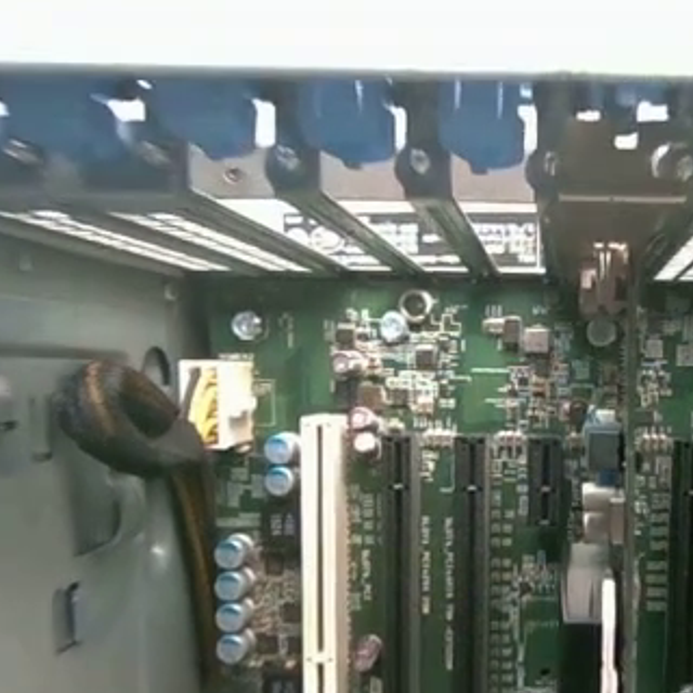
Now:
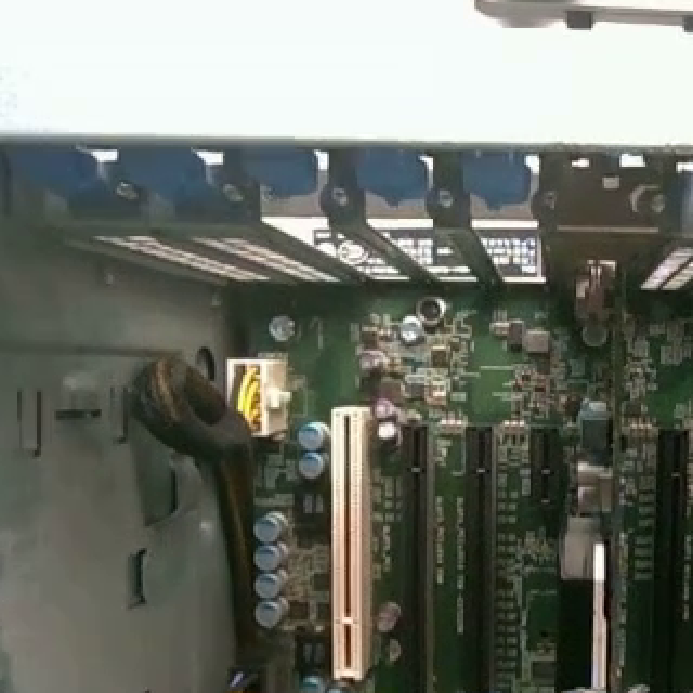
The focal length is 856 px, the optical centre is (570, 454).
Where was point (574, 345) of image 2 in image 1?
[578, 344]
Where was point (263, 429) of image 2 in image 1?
[221, 441]
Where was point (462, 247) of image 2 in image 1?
[447, 229]
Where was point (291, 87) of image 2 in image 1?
out of view
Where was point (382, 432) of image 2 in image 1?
[359, 443]
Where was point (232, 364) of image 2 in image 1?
[186, 367]
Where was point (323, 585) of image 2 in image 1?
[294, 617]
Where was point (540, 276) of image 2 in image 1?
[539, 266]
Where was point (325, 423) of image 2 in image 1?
[295, 433]
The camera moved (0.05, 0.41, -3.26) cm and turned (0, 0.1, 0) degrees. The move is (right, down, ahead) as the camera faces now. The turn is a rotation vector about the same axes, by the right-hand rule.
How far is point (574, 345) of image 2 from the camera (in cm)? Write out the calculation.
In image 1: (578, 344)
Lens distortion: small
Without the rotation = (578, 344) rotated by (0, -0.1, 0) degrees = (577, 344)
Shift in x = 577 − 574 = 3 px, too small to triangulate
Estimated depth ≈ 27.4 cm
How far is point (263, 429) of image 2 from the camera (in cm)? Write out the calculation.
In image 1: (221, 441)
Lens distortion: small
Without the rotation = (221, 441) rotated by (0, -0.1, 0) degrees = (219, 441)
Shift in x = 219 − 263 = -44 px
Pixels from centre = 219 − 570 = -351 px
Depth = (focal length × move right − pixels from centre × move ahead) ÷ shift = (856 × 0.05 − (-351) × (-3.26)) ÷ (-44) = (42.8 − 1144.26) ÷ (-44) = -1101.46 ÷ (-44) = 25.0 cm
